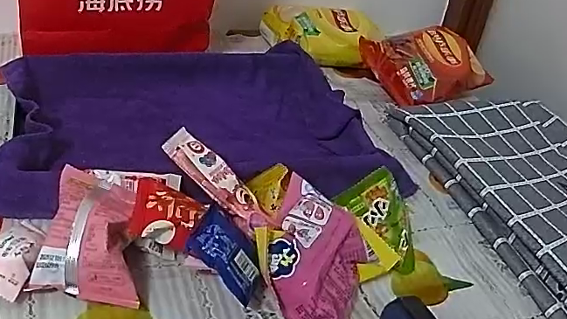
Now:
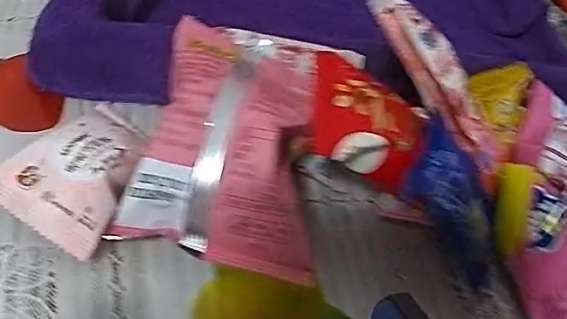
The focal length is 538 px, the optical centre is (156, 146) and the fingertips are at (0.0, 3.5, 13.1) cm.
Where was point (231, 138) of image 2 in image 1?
[84, 231]
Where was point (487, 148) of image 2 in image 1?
[254, 220]
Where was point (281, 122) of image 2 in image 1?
[110, 220]
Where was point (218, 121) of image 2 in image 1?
[78, 222]
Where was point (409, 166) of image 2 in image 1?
[189, 235]
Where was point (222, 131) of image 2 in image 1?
[80, 228]
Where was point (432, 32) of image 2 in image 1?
[210, 155]
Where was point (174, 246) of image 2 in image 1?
[62, 293]
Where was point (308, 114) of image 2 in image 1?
[129, 214]
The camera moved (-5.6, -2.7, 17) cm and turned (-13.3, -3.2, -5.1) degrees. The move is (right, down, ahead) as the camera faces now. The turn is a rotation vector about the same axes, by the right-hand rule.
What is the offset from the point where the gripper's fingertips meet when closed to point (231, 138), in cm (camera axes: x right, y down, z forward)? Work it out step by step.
In image 1: (84, 231)
Lens distortion: small
Without the rotation = (84, 231) rotated by (13.3, 3.2, 5.1) degrees = (113, 100)
Disparity in x = 113 - 231 = -118 px
Pixels from centre = 113 - 156 = -43 px
Depth = (focal length × move right - pixels from centre × move ahead) / disparity = (538 × (-5.6) - (-43) × 17) / (-118) = (-3012.8 - (-731)) / (-118) = -2281.8 / (-118) = 19.3 cm
Right of the camera = (x - centre x) × depth / focal length = (231 - 156) × 19.3 / 538 = 2.7 cm
Down from the camera = (y - centre y) × depth / focal length = (138 - 146) × 19.3 / 538 = -0.3 cm
From the fingertips = (right, down, depth) - fingertips = (2.7, -0.3, 19.3) - (0.0, 3.5, 13.1) = (2.7, -3.8, 6.2) cm
Between the fingers? no
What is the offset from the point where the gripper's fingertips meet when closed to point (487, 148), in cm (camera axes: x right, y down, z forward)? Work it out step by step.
In image 1: (254, 220)
Lens distortion: too large to triangulate
Estimated depth ≈ 20.3 cm
Right of the camera ≈ 14.5 cm
Down from the camera ≈ 0.1 cm
From the fingertips = (right, down, depth) - fingertips = (14.5, 0.1, 20.3) - (0.0, 3.5, 13.1) = (14.5, -3.4, 7.2) cm
Between the fingers? no
